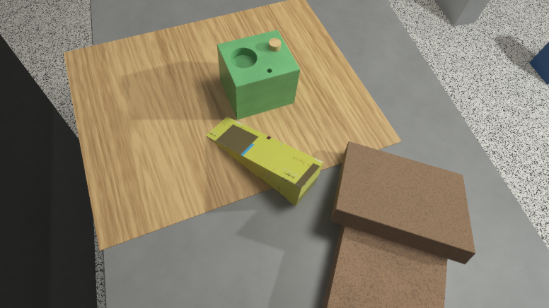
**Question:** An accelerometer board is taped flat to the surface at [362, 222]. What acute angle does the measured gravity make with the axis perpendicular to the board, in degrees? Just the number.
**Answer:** 72

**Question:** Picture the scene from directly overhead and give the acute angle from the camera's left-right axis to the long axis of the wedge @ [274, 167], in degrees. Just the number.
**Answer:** 39

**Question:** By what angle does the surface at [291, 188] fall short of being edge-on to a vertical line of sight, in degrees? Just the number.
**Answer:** 0

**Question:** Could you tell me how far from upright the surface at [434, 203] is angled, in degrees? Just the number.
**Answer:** 72

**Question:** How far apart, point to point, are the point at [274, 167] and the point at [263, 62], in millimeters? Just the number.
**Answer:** 144

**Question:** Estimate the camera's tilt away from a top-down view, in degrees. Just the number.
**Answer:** 29

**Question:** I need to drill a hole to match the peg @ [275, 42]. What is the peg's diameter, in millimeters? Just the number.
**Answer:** 16

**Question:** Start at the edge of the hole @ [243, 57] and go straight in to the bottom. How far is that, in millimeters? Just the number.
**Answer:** 14

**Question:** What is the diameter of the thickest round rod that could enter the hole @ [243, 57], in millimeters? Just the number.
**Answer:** 37

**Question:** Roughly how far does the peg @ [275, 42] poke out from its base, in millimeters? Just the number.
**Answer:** 9

